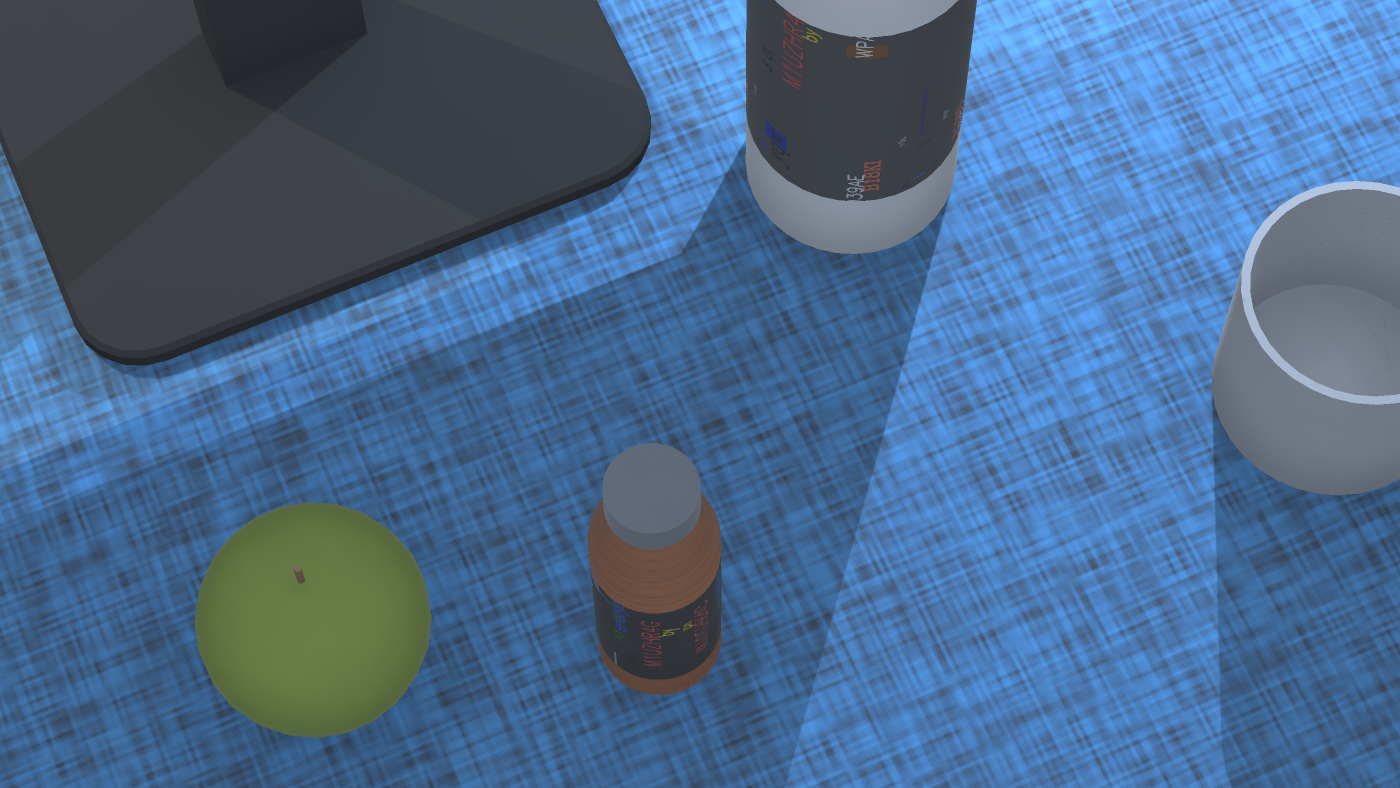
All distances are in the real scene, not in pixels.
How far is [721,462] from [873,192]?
4.22 inches

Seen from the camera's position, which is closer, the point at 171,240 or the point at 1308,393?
the point at 1308,393

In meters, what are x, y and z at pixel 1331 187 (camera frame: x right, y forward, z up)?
(0.211, 1.123, 0.069)

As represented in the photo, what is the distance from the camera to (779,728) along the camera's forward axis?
1.124m

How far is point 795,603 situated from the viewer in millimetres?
1143

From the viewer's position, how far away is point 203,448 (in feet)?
3.836

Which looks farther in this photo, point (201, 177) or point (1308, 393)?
point (201, 177)

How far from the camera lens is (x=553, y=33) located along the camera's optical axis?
1.227 m

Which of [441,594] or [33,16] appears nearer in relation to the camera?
[441,594]

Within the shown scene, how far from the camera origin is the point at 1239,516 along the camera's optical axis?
3.789ft

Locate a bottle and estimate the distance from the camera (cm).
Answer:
(656, 571), 103.9 cm

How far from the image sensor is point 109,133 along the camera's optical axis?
121.1 centimetres

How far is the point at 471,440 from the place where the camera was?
1170 millimetres

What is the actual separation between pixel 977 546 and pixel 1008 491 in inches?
0.92

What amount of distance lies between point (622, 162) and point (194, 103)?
15.7 centimetres

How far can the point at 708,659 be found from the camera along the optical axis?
1122 millimetres

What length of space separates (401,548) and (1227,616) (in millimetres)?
281

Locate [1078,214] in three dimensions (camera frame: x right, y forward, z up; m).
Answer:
(0.136, 1.205, 0.064)
